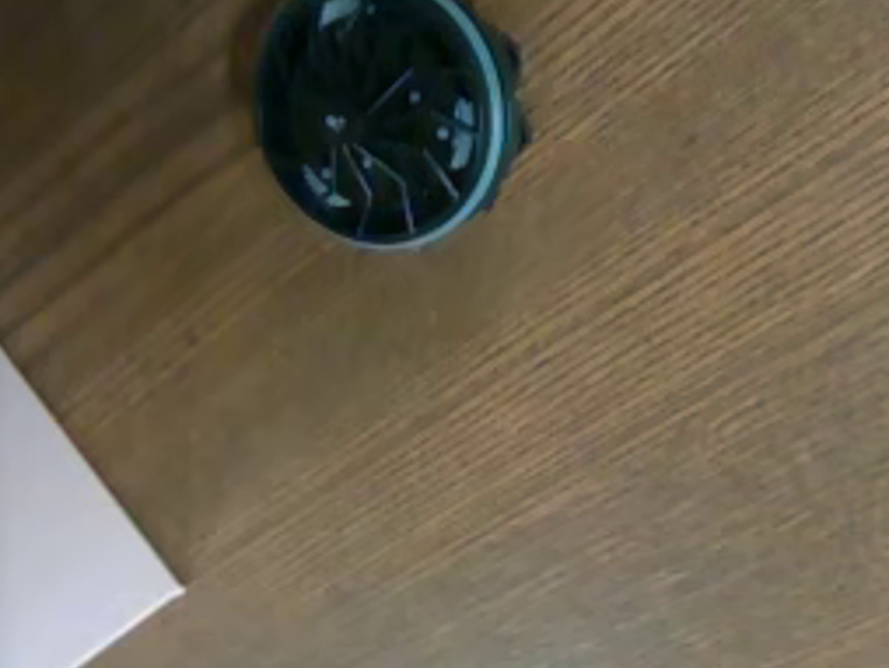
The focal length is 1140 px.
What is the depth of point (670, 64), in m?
0.224
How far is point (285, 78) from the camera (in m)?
0.222
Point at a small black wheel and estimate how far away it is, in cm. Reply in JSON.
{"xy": [393, 131], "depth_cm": 22.0}
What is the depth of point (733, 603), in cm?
26.4
